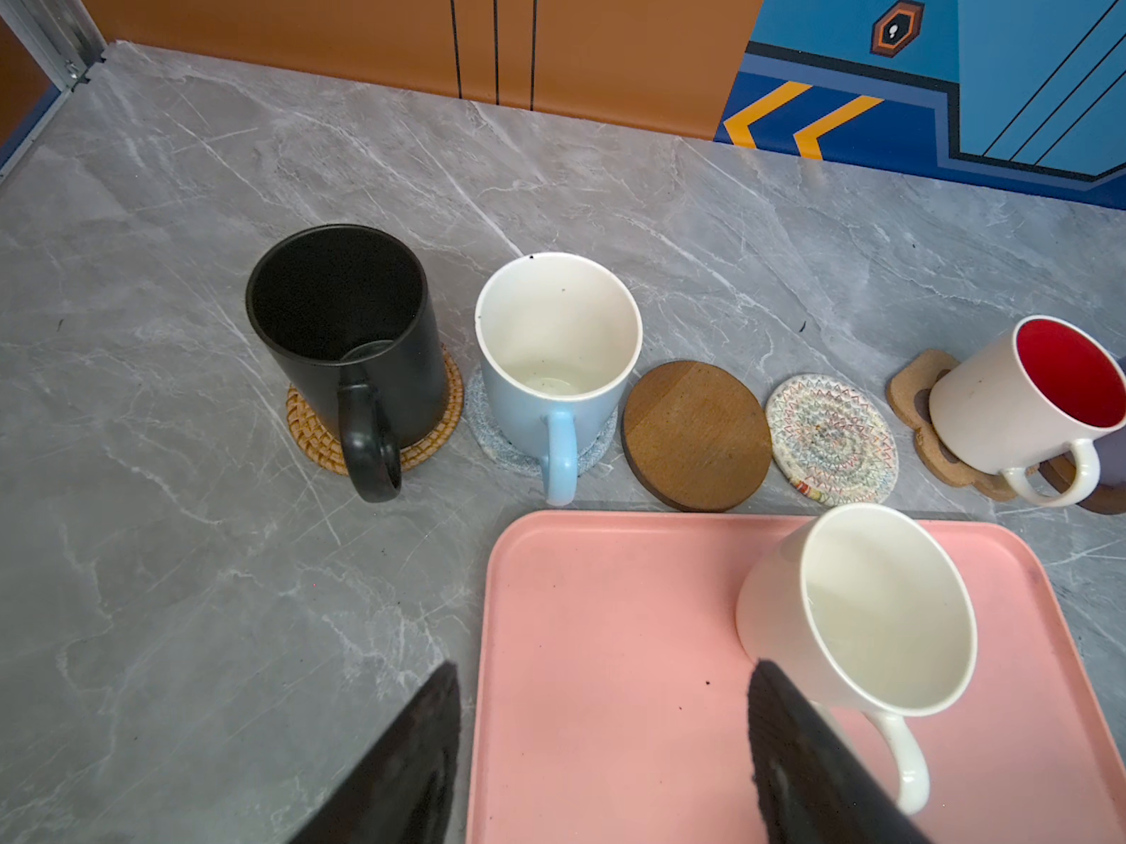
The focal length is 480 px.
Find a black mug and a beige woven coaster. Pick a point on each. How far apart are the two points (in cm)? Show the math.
Black mug: at (337, 294), depth ≈ 27.4 cm
Beige woven coaster: at (314, 439), depth ≈ 29.6 cm
Gap in the image plane ≈ 8.3 cm
Depth gap = 29.6 - 27.4 = 2.2 cm
Straight-line distance = √(gap in the image plane² + depth gap²) = √(8.3² + 2.2²) = 8.6 cm
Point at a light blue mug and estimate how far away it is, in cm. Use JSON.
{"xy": [560, 324], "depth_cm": 29.2}
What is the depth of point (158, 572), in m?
0.256
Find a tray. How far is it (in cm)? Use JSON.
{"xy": [612, 761], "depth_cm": 25.1}
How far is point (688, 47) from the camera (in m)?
0.463
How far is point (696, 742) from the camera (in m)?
0.261
